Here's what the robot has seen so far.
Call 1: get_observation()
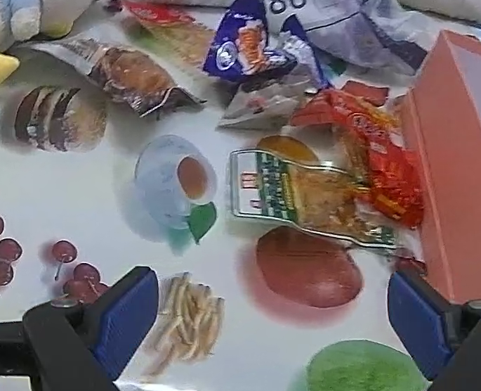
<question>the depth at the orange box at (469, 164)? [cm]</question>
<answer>It's about 39.4 cm away.</answer>
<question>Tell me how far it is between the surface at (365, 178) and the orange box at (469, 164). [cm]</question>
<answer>approx 10.3 cm</answer>
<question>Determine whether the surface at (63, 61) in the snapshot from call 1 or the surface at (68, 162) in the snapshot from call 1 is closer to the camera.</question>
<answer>The surface at (68, 162) in the snapshot from call 1 is closest.</answer>
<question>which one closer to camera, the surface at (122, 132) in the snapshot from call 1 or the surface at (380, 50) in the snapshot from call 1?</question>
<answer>The surface at (122, 132) in the snapshot from call 1, by the look of it.</answer>
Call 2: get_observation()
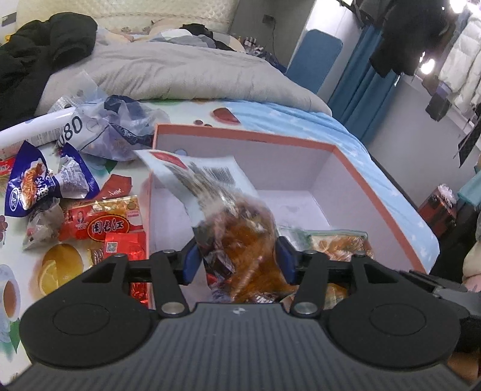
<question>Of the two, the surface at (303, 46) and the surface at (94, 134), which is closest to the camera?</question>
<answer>The surface at (94, 134) is the nearer one.</answer>
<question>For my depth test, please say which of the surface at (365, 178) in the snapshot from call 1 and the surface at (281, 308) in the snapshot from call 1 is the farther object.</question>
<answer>I think the surface at (365, 178) in the snapshot from call 1.</answer>
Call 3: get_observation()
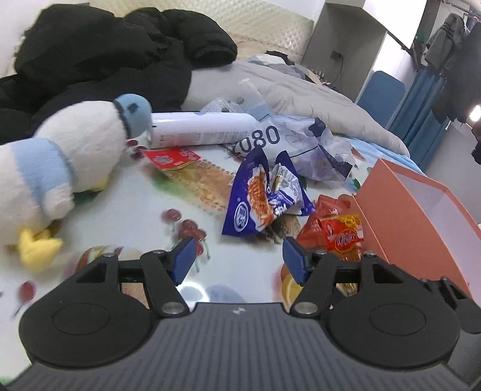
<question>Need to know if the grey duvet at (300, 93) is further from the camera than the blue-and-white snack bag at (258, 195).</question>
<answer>yes</answer>
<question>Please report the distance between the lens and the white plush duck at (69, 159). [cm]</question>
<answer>Approximately 17.4 cm.</answer>
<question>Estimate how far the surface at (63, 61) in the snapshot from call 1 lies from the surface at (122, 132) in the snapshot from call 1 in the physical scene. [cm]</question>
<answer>Looks like 12.3 cm.</answer>
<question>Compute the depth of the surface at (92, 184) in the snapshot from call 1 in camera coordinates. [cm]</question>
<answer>The camera is 41.1 cm from the surface at (92, 184) in the snapshot from call 1.</answer>
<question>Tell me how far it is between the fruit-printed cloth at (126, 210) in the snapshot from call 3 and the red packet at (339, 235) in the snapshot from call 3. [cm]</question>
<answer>Roughly 27.7 cm.</answer>
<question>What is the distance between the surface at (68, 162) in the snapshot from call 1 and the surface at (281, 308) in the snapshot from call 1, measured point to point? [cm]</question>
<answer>That's roughly 20.8 cm.</answer>
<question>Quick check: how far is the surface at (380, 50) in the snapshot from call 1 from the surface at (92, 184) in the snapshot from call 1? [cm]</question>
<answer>It's about 39.0 cm.</answer>
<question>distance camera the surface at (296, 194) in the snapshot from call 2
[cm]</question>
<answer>It's roughly 42.7 cm from the lens.</answer>
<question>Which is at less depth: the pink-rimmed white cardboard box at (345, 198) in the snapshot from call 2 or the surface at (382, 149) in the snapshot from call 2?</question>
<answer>The pink-rimmed white cardboard box at (345, 198) in the snapshot from call 2 is nearer.</answer>
